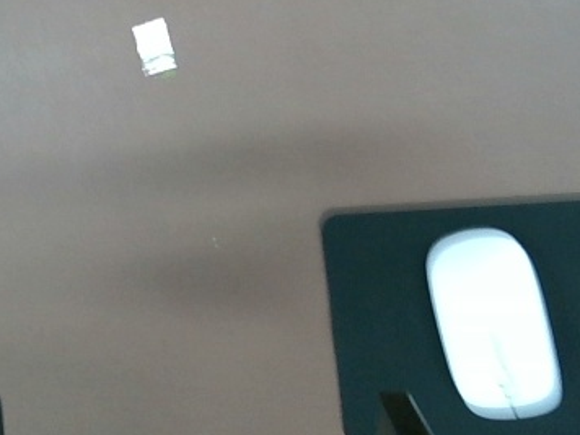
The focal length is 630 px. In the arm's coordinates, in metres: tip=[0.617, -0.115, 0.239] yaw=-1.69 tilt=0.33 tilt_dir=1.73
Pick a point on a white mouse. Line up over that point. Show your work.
White mouse: pixel (486, 297)
Where the gripper would land: (341, 197)
Error right in the picture ≈ 0.087 m
Error up in the picture ≈ -0.057 m
Picture right, in the arm's axes = (cos(yaw), sin(yaw)) = (cos(-1.69), sin(-1.69)) = (-0.119, -0.993)
Picture up, in the arm's axes = (-sin(yaw), cos(yaw)) = (0.993, -0.119)
Move = error right * picture right + error up * picture up = 0.087 * (-0.119, -0.993) + (-0.057) * (0.993, -0.119) = (-0.067, -0.080) m
Goal = tip + move = (0.617, -0.115) + (-0.067, -0.080) = (0.550, -0.195) m
Length of the move = sqrt((-0.067)^2 + (-0.080)^2) = 0.104 m
Lined up before moving (within 0.02 m)? 0.104 >= 0.02, so no
